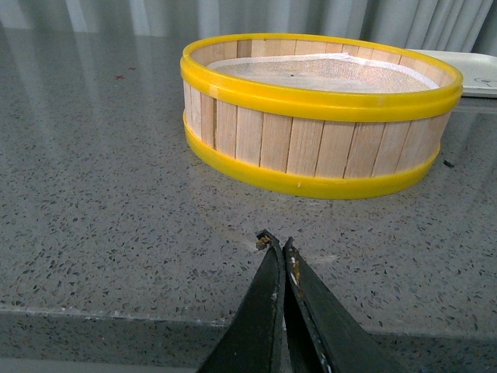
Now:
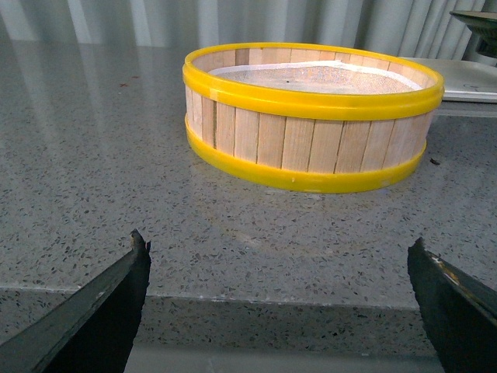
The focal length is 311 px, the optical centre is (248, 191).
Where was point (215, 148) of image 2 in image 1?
[215, 148]
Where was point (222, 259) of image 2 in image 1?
[222, 275]
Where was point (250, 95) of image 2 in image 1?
[253, 93]
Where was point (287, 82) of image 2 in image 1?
[291, 76]
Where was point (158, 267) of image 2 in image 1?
[152, 286]
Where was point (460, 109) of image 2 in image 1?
[471, 106]
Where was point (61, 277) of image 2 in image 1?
[44, 297]
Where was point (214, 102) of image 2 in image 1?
[214, 99]
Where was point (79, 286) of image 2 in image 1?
[63, 308]
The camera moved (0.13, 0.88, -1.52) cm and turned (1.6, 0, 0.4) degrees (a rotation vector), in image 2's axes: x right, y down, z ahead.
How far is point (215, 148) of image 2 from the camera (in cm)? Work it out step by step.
Same point in image 1: (215, 148)
Lens distortion: small
Without the rotation = (215, 148) rotated by (-1.6, 0, -0.4) degrees = (215, 157)
Shift in y = 157 - 148 = 9 px, too small to triangulate
Estimated depth: about 22.9 cm
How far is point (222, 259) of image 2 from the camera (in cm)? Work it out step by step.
Same point in image 1: (222, 275)
Lens distortion: small
Without the rotation = (222, 275) rotated by (-1.6, 0, -0.4) degrees = (222, 285)
Shift in y = 285 - 259 = 26 px
Pixels from centre = 285 - 191 = 94 px
Depth = (focal length * move down - pixels from centre * move ahead) / shift = (311 * 0.88 - 94 * (-1.52)) / 26 = (273.68 - (-142.88)) / 26 = 416.56 / 26 = 16.0 cm
